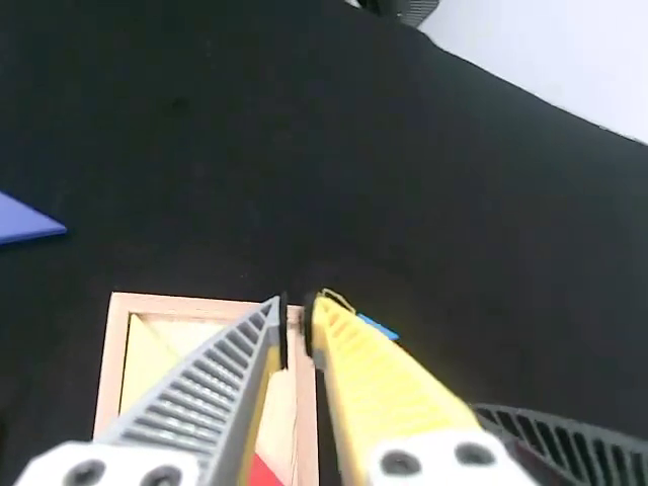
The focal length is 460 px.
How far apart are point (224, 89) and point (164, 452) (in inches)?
12.54

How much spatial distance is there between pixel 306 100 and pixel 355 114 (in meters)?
0.049

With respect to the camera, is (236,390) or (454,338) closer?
(236,390)

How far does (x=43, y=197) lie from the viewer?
0.261m

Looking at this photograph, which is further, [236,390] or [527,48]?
[527,48]

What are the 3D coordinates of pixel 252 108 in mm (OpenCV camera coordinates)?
(-55, -106, 356)

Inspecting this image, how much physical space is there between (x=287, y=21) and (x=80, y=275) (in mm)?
288

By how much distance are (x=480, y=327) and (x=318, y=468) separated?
0.180 meters

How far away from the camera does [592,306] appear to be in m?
0.460

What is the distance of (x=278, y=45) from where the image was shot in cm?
39.7

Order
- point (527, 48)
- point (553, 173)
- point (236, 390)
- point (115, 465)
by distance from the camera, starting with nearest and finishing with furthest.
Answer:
1. point (115, 465)
2. point (236, 390)
3. point (553, 173)
4. point (527, 48)

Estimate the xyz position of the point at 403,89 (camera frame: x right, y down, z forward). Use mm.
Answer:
(79, -153, 453)

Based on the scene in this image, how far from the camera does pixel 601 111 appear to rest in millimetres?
740

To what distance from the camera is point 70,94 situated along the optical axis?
292 millimetres

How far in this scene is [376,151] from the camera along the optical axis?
0.402 meters

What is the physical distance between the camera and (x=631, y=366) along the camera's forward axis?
1.483 feet

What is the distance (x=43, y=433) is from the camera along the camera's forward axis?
221mm

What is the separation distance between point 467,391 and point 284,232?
183 millimetres

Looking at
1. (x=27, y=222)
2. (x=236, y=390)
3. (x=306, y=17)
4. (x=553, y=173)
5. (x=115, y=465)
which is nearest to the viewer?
(x=115, y=465)

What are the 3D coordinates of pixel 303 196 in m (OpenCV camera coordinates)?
(-0.016, -0.036, 0.346)

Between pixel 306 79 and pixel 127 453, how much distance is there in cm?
36.7

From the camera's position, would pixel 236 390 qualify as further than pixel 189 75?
No

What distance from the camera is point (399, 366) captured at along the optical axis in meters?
0.106
